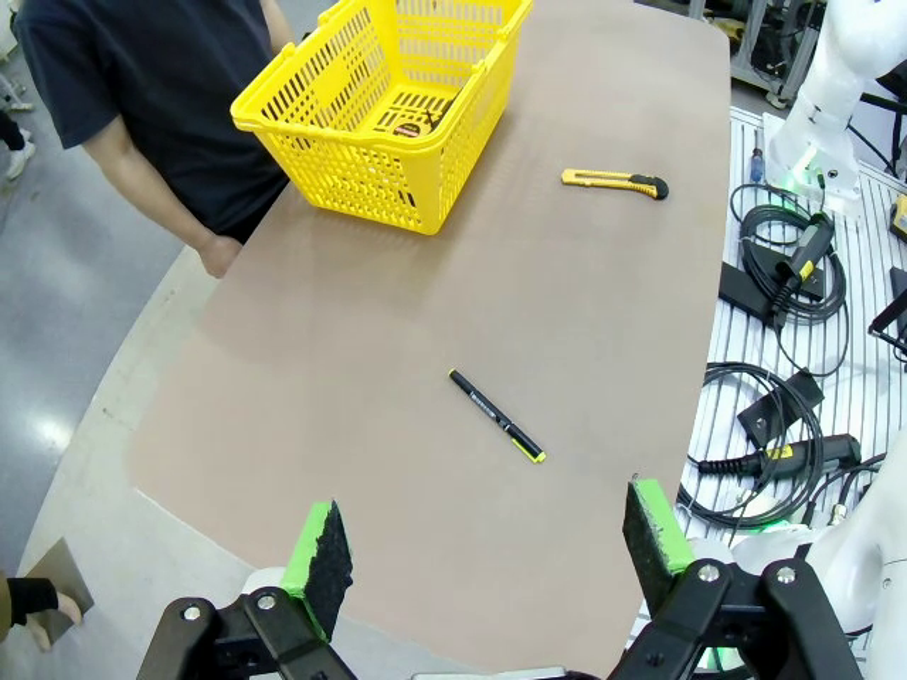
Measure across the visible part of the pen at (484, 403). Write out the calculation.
Physical size ≈ 13.3 cm
Opposite edges: (451, 370), (541, 460)
Size in pixels = √((541 - 451)² + (460 - 370)²) = 127 px
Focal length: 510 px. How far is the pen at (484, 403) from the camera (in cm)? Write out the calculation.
Distance = focal length · physical size / size in pixels = 510 · 13.3 / 127 = 53.4 cm
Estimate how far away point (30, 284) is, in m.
1.904
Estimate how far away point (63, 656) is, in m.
1.132
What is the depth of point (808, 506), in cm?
52.5
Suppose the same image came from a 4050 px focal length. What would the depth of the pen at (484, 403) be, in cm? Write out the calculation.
Distance = focal length · physical size / size in pixels = 4050 · 13.3 / 127 = 424.1 cm
